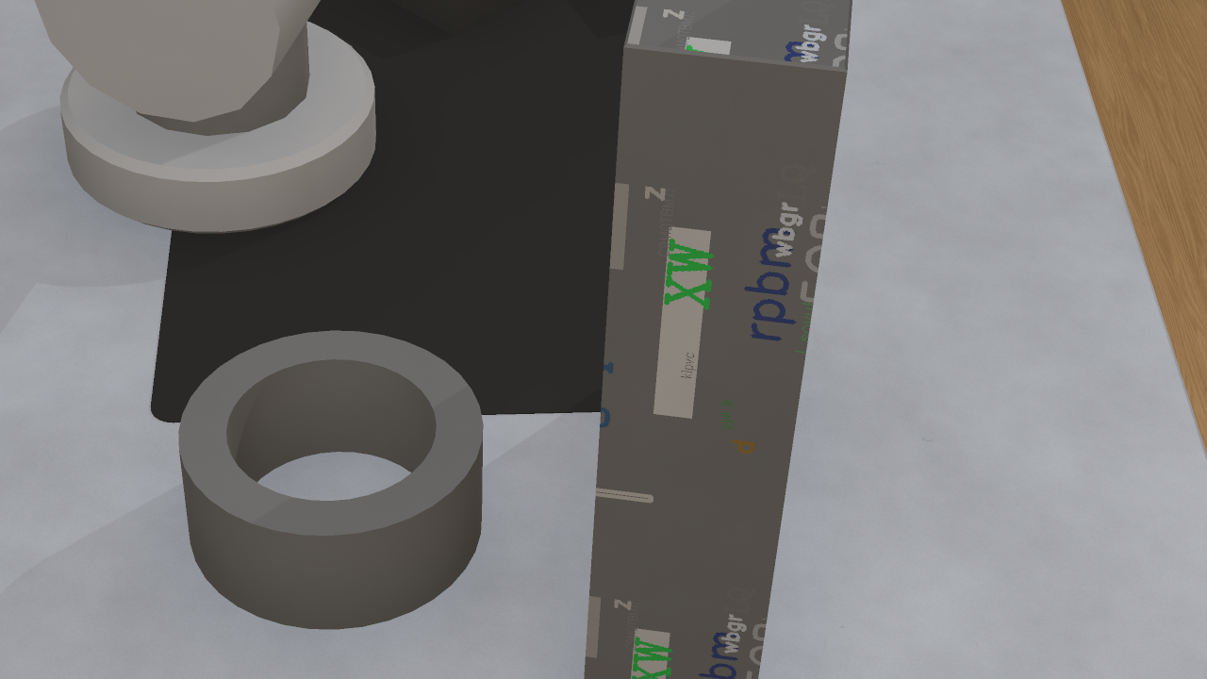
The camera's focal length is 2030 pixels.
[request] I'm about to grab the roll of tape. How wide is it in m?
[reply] 0.106 m
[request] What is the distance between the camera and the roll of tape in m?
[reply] 0.700 m
